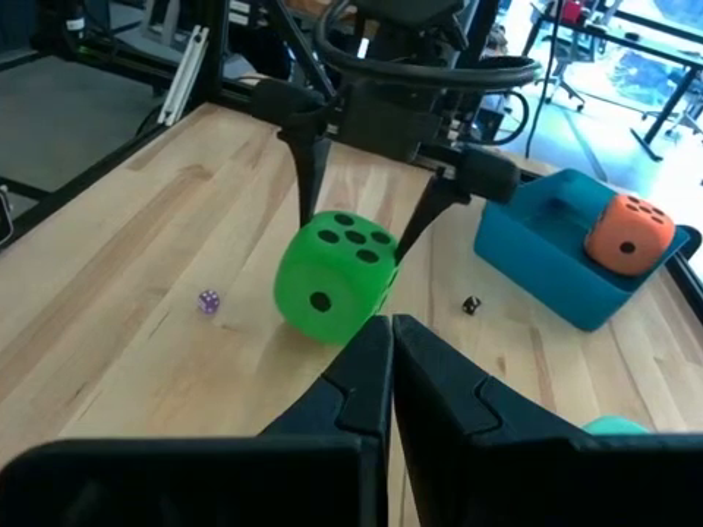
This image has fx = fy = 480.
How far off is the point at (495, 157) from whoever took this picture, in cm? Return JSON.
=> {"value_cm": 31.4}
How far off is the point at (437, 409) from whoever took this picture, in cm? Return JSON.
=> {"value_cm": 7.2}
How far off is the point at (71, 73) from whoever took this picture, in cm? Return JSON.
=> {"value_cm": 267.4}
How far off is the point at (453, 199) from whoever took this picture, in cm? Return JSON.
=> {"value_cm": 32.3}
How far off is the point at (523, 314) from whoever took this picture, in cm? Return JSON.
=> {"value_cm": 51.0}
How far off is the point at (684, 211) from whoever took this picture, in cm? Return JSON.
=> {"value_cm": 330.9}
